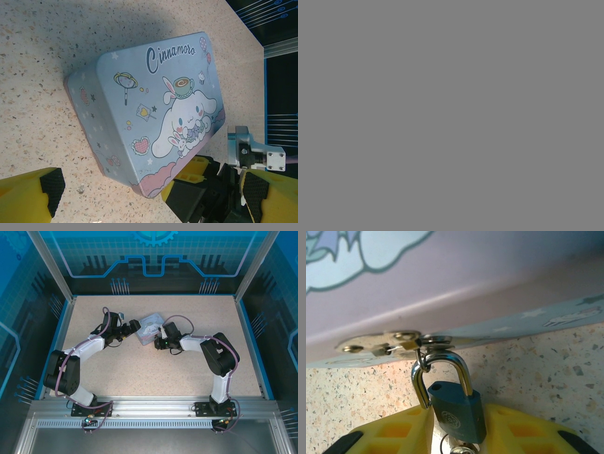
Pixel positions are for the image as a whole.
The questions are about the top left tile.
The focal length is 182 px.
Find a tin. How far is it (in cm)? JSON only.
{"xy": [153, 93], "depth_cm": 16.3}
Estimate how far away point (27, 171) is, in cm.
15.8
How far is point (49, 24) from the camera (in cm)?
17.6
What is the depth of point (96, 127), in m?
0.17
